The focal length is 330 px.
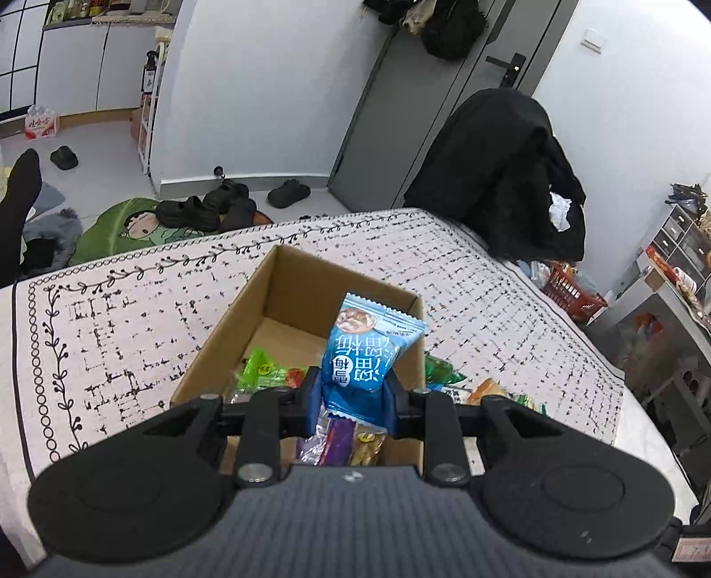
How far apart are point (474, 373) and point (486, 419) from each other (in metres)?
0.340

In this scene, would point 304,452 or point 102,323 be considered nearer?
point 304,452

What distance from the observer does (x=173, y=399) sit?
158 mm

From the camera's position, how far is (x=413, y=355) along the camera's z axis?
260 mm

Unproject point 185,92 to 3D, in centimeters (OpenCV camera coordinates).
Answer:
(-61.3, -75.6, 93.5)

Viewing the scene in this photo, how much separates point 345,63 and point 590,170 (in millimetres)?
1109

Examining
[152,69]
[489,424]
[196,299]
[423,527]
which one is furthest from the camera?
[152,69]

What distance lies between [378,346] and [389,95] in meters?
1.514

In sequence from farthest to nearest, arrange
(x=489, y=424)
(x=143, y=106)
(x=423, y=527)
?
1. (x=143, y=106)
2. (x=489, y=424)
3. (x=423, y=527)

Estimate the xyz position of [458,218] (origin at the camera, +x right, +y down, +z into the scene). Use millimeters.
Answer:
(240, -175, 701)

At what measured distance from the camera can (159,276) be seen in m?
0.339

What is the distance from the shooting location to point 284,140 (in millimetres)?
1371

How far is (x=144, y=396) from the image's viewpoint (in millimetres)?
240

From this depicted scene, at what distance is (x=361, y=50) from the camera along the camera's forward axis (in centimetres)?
121.1

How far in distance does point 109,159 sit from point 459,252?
1681 mm

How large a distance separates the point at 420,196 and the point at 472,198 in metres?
0.129

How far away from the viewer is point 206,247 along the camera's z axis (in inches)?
15.45

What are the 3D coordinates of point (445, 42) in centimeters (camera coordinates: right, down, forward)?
(35.7, -97.3, 94.8)

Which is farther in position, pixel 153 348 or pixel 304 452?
pixel 153 348

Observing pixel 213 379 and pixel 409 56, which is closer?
pixel 213 379

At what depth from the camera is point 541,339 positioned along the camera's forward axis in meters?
0.507

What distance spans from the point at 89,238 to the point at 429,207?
3.561 feet

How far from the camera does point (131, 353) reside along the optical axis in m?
0.264
